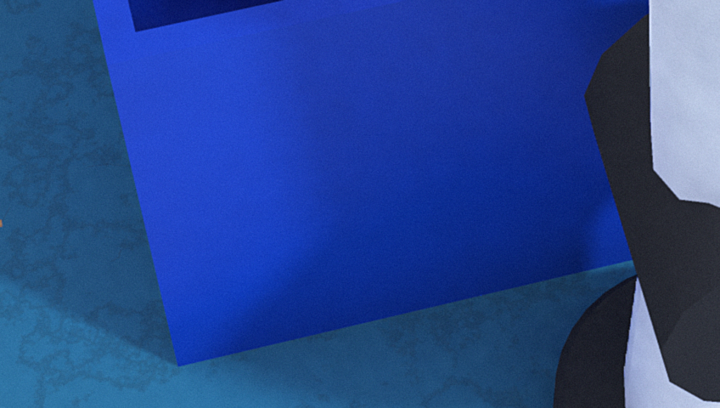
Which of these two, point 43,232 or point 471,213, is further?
point 43,232

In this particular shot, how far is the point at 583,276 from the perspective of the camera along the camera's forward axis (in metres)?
0.906

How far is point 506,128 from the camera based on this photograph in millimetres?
801

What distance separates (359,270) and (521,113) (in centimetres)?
11.6

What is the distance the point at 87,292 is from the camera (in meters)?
0.912

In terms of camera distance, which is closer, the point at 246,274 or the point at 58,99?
the point at 246,274

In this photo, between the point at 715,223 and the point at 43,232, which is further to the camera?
the point at 43,232

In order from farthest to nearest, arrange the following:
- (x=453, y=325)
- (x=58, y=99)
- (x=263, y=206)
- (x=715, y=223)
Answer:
1. (x=58, y=99)
2. (x=453, y=325)
3. (x=263, y=206)
4. (x=715, y=223)

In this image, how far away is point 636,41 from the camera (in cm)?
70.5

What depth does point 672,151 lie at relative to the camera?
2.134 feet

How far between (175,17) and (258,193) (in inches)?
9.46

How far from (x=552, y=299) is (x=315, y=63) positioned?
220 millimetres

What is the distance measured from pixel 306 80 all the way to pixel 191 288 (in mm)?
138

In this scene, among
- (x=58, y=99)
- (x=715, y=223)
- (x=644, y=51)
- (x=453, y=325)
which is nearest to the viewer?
(x=715, y=223)

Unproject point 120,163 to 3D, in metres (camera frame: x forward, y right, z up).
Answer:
(0.957, -0.121, 0.020)

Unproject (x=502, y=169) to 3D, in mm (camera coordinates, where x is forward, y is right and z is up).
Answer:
(824, 62, 15)

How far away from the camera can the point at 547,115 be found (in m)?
0.800

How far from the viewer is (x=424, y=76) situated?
759 mm

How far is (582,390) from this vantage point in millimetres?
830

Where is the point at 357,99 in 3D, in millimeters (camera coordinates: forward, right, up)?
(760, -1, 42)

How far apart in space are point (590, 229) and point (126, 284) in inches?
8.80

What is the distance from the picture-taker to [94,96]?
0.983 meters
